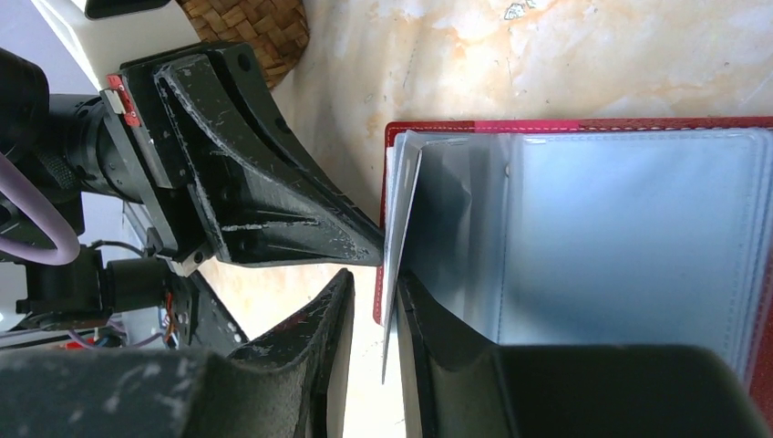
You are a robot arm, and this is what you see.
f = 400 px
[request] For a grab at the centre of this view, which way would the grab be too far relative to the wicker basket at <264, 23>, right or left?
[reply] Right.
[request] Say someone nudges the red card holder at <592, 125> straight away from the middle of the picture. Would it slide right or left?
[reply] Right.
